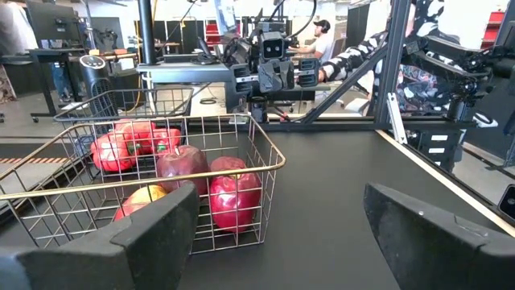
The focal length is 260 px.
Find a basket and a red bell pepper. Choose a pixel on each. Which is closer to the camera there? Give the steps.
Basket: at (65, 205), depth ~ 41.4 cm
Red bell pepper: at (113, 150), depth ~ 49.7 cm
Depths: 41.4 < 49.7
Closer to the camera: basket
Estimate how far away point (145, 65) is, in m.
1.081
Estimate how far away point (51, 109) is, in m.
3.630
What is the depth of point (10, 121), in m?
3.567
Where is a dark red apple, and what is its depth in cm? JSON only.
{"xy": [185, 161], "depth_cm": 32.5}
